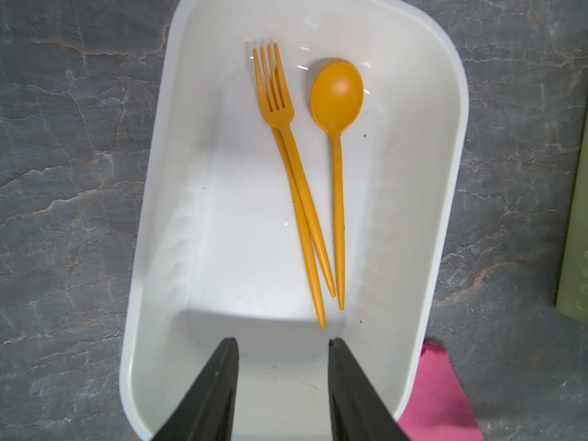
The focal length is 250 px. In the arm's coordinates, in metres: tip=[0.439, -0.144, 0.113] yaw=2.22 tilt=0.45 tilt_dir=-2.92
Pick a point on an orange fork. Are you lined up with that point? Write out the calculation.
Orange fork: at (273, 91)
Spot straight below the gripper: (252, 275)
Offset right in the picture ~ 0.015 m
Offset up in the picture ~ 0.128 m
Picture right, in the arm's axes = (cos(yaw), sin(yaw)) = (cos(2.22), sin(2.22)) = (-0.605, 0.797)
Picture up, in the arm's axes = (-sin(yaw), cos(yaw)) = (-0.797, -0.605)
Move = offset right * picture right + offset up * picture up = 0.015 * (-0.605, 0.797) + 0.128 * (-0.797, -0.605) = (-0.111, -0.065) m
Target = tip + move = (0.439, -0.144) + (-0.111, -0.065) = (0.328, -0.209) m
Distance to move = sqrt((-0.111)**2 + (-0.065)**2) = 0.129 m
Lined up (within 0.02 m)? 0.129 >= 0.02, so no
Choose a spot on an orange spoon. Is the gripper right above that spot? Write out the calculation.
Orange spoon: at (336, 96)
Spot straight below the gripper: (252, 275)
Offset right in the picture ~ 0.059 m
Offset up in the picture ~ 0.124 m
Picture right, in the arm's axes = (cos(yaw), sin(yaw)) = (cos(2.22), sin(2.22)) = (-0.605, 0.797)
Picture up, in the arm's axes = (-sin(yaw), cos(yaw)) = (-0.797, -0.605)
Move = offset right * picture right + offset up * picture up = 0.059 * (-0.605, 0.797) + 0.124 * (-0.797, -0.605) = (-0.135, -0.028) m
Target = tip + move = (0.439, -0.144) + (-0.135, -0.028) = (0.304, -0.172) m
Distance to move = sqrt((-0.135)**2 + (-0.028)**2) = 0.138 m
Lined up (within 0.02 m)? 0.138 >= 0.02, so no
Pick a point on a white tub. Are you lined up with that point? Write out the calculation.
White tub: at (153, 191)
Spot straight below the gripper: (252, 275)
Offset right in the picture ~ -0.052 m
Offset up in the picture ~ 0.058 m
Picture right, in the arm's axes = (cos(yaw), sin(yaw)) = (cos(2.22), sin(2.22)) = (-0.605, 0.797)
Picture up, in the arm's axes = (-sin(yaw), cos(yaw)) = (-0.797, -0.605)
Move = offset right * picture right + offset up * picture up = -0.052 * (-0.605, 0.797) + 0.058 * (-0.797, -0.605) = (-0.015, -0.077) m
Target = tip + move = (0.439, -0.144) + (-0.015, -0.077) = (0.424, -0.221) m
Distance to move = sqrt((-0.015)**2 + (-0.077)**2) = 0.078 m
Lined up (within 0.02 m)? 0.078 >= 0.02, so no
